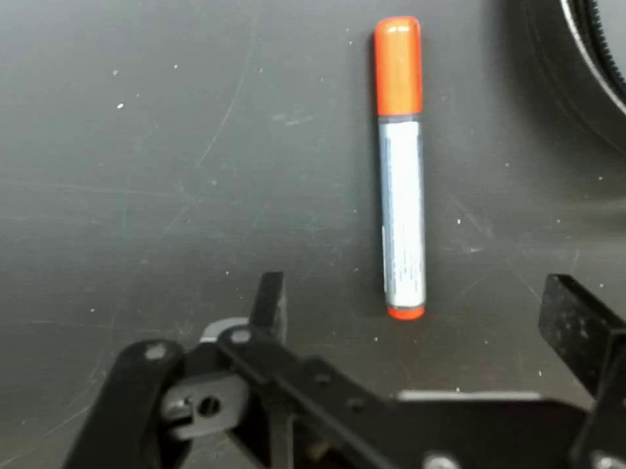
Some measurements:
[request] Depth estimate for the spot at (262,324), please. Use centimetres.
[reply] 12
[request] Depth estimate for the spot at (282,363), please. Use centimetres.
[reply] 10
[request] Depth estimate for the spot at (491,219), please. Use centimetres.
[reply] 23
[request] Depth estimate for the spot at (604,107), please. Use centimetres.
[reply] 17
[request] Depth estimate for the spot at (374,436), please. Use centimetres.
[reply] 8
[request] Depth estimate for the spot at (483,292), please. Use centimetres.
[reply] 24
